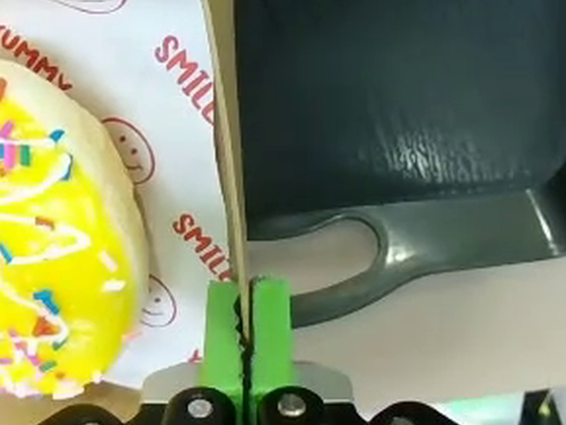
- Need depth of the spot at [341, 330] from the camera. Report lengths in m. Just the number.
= 0.319
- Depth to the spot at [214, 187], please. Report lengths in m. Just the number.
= 0.149
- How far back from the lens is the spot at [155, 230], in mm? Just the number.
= 154
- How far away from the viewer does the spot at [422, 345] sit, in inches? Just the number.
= 12.8
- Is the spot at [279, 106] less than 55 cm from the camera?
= Yes
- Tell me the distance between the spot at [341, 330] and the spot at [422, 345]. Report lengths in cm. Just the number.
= 4.0
